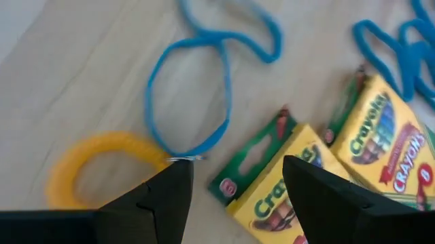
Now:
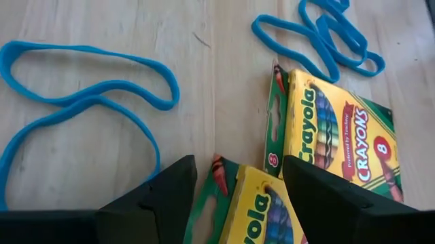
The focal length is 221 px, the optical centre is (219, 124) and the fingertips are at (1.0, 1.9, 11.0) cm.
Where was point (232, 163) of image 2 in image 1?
[293, 119]
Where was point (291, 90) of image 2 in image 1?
[365, 89]
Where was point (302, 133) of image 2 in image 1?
[360, 127]
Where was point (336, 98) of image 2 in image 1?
[401, 114]
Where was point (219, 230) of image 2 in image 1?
[265, 162]
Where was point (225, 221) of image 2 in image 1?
[272, 158]
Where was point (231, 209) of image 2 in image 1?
[282, 152]
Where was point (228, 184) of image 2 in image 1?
[284, 132]
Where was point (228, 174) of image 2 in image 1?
[287, 126]
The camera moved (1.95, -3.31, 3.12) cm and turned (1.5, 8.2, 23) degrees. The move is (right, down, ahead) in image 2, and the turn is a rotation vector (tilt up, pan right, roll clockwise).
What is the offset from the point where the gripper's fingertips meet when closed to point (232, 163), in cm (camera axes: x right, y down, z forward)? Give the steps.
Match in image 1: (293, 119)
Lens distortion: small
Corrected for the turn = (293, 119) rotated by (-1.5, -8.2, -23) degrees = (254, 103)
Disparity in y = 103 - 163 = -60 px
Pixels from centre = 103 - 124 = -21 px
Depth = (focal length * move down - pixels from centre * move ahead) / disparity = (221 * (-3.31) - (-21) * 3.12) / (-60) = (-731.51 - (-65.52)) / (-60) = -665.99 / (-60) = 11.1 cm
Right of the camera = (x - centre x) * depth / focal length = (232 - 219) * 11.1 / 221 = 0.7 cm
Down from the camera = (y - centre y) * depth / focal length = (163 - 124) * 11.1 / 221 = 2.0 cm
Offset = (right, down, depth) - fingertips = (0.7, 2.0, 11.1) - (1.0, 1.9, 11.0) = (-0.3, 0.1, 0.1) cm
Would the fingertips close on that exact spot? yes
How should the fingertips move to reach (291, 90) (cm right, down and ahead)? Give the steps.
Match in image 1: (365, 89)
Lens distortion: small
Corrected for the turn = (365, 89) rotated by (-1.5, -8.2, -23) degrees = (302, 53)
Disparity in y = 53 - 90 = -37 px
Pixels from centre = 53 - 124 = -71 px
Depth = (focal length * move down - pixels from centre * move ahead) / disparity = (221 * (-3.31) - (-71) * 3.12) / (-37) = (-731.51 - (-221.52)) / (-37) = -509.99 / (-37) = 13.8 cm
Right of the camera = (x - centre x) * depth / focal length = (291 - 219) * 13.8 / 221 = 4.5 cm
Down from the camera = (y - centre y) * depth / focal length = (90 - 124) * 13.8 / 221 = -2.1 cm
Offset = (right, down, depth) - fingertips = (4.5, -2.1, 13.8) - (1.0, 1.9, 11.0) = (3.5, -4.0, 2.8) cm
Would the fingertips close on that exact spot? no
